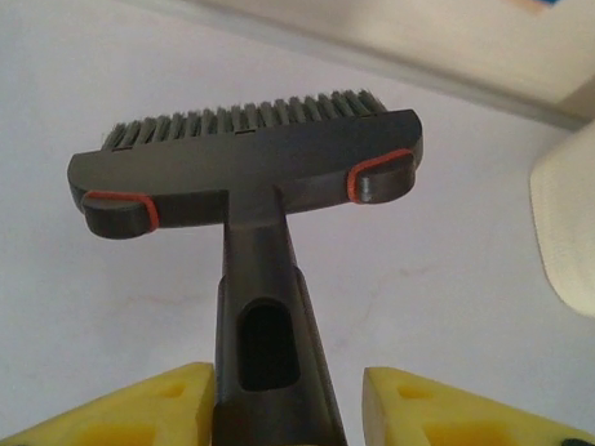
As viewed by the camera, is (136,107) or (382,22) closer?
(136,107)

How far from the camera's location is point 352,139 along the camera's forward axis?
0.202m

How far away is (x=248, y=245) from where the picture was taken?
5.38 inches

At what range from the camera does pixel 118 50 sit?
47.6 centimetres

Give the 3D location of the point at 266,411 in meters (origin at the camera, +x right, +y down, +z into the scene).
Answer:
(-0.005, 0.032, 0.086)

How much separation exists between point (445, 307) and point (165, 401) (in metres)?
0.466

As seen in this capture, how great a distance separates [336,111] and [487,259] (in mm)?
373

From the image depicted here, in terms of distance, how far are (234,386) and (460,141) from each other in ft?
1.794

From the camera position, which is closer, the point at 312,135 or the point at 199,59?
the point at 312,135

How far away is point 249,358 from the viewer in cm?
10.1

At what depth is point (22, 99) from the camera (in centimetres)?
43.0

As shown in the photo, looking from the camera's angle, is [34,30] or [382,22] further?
[382,22]

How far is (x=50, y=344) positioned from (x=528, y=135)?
56.9 centimetres

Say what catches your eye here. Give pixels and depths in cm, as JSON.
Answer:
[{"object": "black brush", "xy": [248, 157], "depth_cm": 19.3}]

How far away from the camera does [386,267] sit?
0.501 meters

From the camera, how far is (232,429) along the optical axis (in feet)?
0.279

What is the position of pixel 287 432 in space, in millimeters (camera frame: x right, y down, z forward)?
(-2, 33, 82)

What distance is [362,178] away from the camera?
0.183 metres
